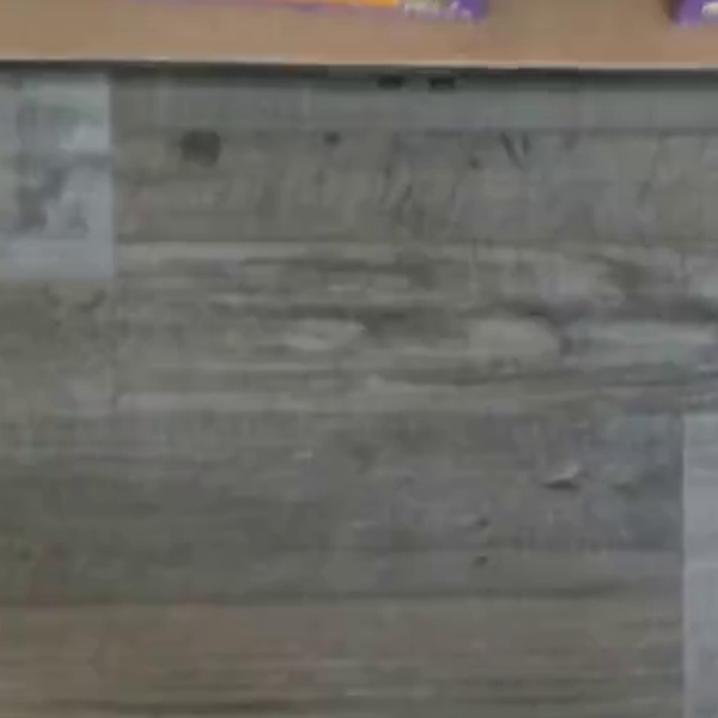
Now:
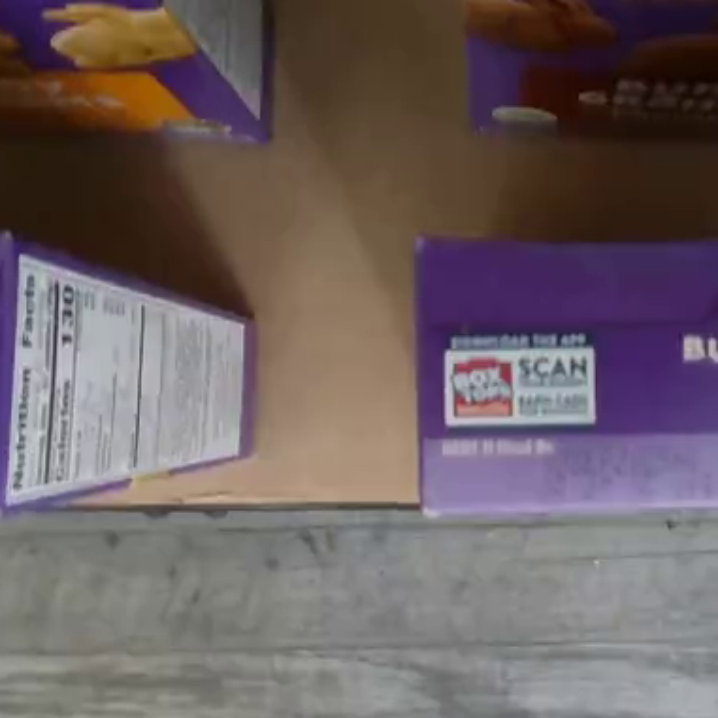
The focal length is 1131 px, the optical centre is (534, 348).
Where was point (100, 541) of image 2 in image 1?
[321, 141]
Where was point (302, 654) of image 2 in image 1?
[502, 246]
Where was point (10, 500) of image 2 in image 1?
out of view
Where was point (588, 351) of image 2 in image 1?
out of view
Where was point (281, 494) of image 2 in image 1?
[510, 57]
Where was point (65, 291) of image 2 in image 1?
out of view
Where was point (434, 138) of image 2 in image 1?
out of view
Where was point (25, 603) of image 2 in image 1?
[256, 196]
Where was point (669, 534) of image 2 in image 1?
out of view
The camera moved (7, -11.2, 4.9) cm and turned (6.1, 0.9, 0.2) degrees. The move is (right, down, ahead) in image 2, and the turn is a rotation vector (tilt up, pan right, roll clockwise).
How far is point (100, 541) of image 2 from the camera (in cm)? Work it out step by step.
Match in image 1: (321, 141)
Lens distortion: small
Corrected for the turn = (321, 141) rotated by (-6.1, -0.9, -0.2) degrees = (305, 264)
Shift in y = 264 - 541 = -277 px
Pixels from centre = 264 - 348 = -84 px
Depth = (focal length * move down - pixels from centre * move ahead) / shift = (1131 * (-11.2) - (-84) * 4.9) / (-277) = (-12667.2 - (-411.6)) / (-277) = -12255.6 / (-277) = 44.2 cm
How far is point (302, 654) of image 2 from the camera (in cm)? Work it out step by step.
Match in image 1: (502, 246)
Lens distortion: small
Corrected for the turn = (502, 246) rotated by (-6.1, -0.9, -0.2) degrees = (484, 367)
Shift in y = 367 - 654 = -287 px
Pixels from centre = 367 - 348 = 19 px
Depth = (focal length * move down - pixels from centre * move ahead) / shift = (1131 * (-11.2) - 19 * 4.9) / (-287) = (-12667.2 - 93.1) / (-287) = -12760.3 / (-287) = 44.5 cm
